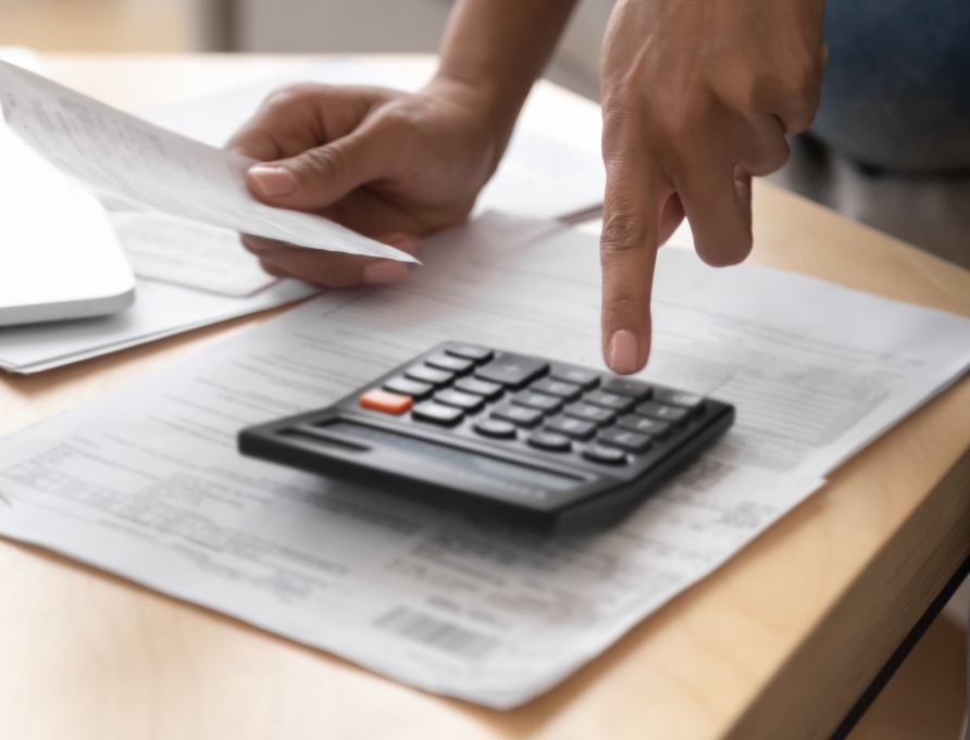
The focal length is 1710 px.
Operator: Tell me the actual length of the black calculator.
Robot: Roughly 16.8 cm.
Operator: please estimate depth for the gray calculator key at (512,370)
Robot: Somewhere near 63.7 cm.
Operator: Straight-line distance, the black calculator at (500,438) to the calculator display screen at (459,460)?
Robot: It's about 2.0 cm.
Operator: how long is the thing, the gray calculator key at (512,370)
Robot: It comes to about 2.7 cm.
